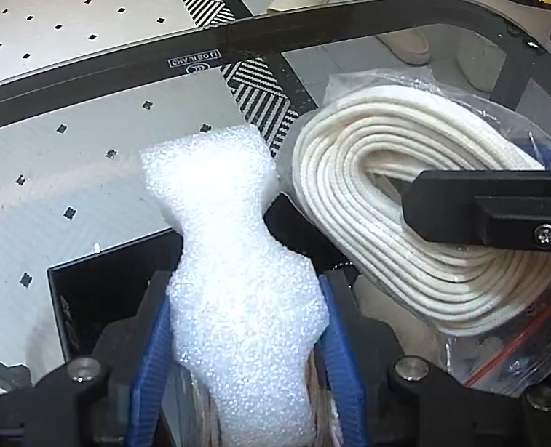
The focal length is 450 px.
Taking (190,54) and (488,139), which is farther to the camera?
(190,54)

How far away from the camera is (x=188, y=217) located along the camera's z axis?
118 millimetres

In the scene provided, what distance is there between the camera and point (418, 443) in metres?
0.07

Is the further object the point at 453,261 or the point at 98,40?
the point at 98,40

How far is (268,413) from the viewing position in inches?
4.04

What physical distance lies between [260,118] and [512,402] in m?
0.85

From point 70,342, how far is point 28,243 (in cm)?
68.0

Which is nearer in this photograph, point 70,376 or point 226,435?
point 70,376

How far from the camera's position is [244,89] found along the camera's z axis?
93.5 cm

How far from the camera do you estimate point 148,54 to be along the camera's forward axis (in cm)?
32.3

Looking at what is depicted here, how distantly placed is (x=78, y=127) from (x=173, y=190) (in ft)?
2.79

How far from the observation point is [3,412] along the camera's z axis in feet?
0.22

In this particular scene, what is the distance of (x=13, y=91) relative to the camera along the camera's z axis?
0.986ft

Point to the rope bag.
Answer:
(392, 211)

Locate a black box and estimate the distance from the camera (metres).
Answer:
(108, 289), 0.148 metres

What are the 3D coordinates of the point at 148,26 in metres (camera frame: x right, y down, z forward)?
(-0.337, -0.519, 1.070)

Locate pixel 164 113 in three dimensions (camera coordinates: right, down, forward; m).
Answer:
(-0.231, -0.225, 0.886)

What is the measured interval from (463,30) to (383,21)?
4.01 inches

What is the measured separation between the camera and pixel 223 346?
0.342 ft
